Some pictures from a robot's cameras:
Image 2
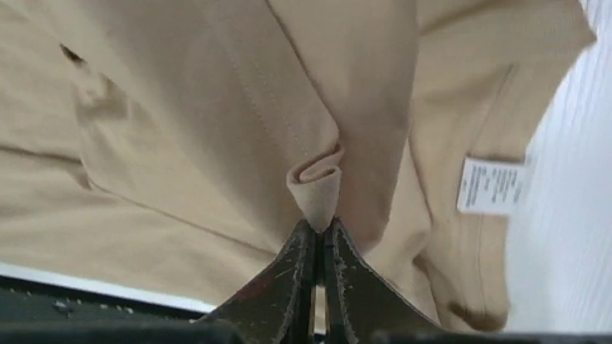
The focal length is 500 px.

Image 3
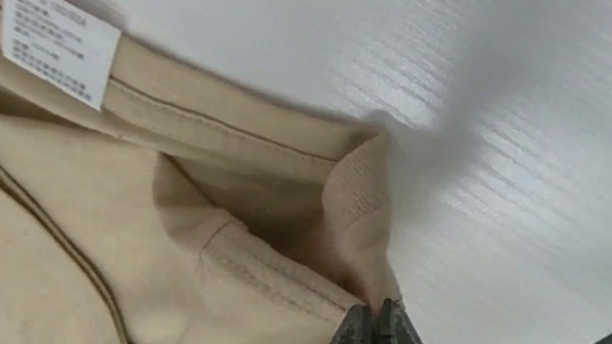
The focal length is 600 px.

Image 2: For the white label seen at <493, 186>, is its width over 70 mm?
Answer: no
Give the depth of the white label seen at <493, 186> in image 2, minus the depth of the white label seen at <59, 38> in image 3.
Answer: 87 mm
